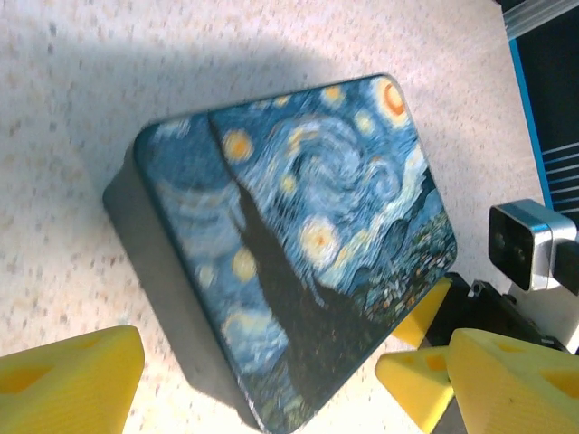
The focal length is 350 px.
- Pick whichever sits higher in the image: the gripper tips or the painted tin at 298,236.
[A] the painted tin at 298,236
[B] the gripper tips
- A
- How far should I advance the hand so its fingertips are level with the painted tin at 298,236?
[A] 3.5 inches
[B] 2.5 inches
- B
